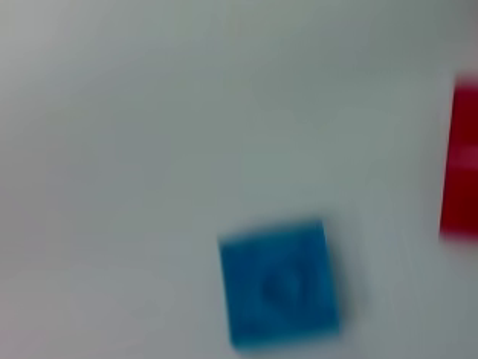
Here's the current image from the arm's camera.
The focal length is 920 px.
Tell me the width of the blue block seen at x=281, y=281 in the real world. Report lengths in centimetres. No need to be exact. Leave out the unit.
3

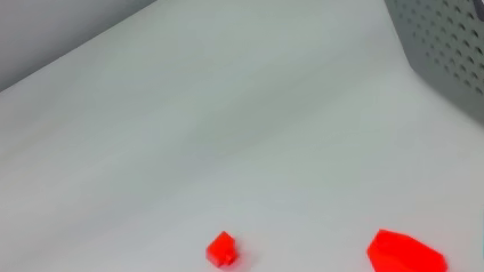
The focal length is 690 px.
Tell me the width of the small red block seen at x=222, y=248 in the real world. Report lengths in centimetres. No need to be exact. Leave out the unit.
2

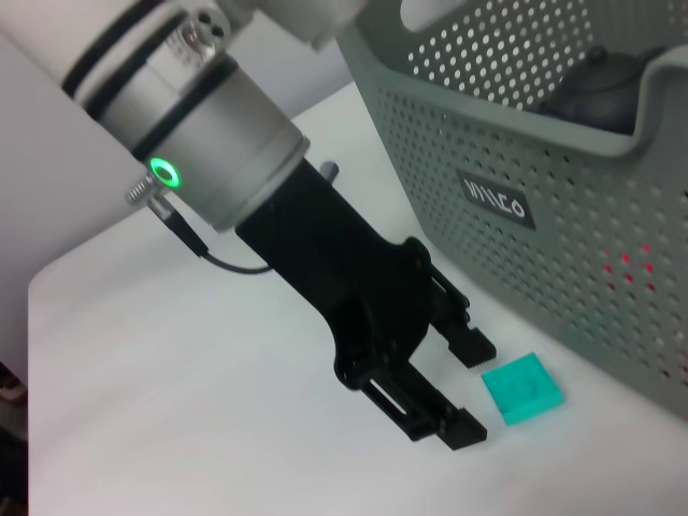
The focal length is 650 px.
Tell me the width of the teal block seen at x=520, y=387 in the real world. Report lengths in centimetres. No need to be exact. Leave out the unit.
3

